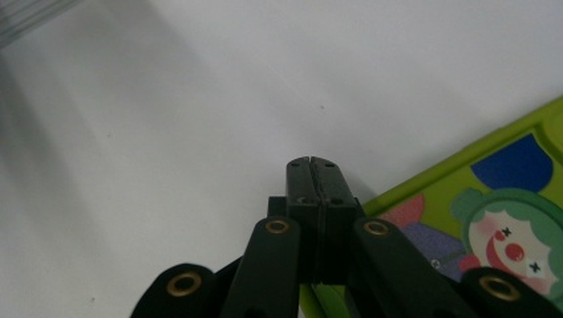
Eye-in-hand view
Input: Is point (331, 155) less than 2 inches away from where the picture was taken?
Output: no
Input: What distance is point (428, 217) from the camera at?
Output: 10.4 centimeters
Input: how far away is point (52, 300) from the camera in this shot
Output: 11.8 centimeters
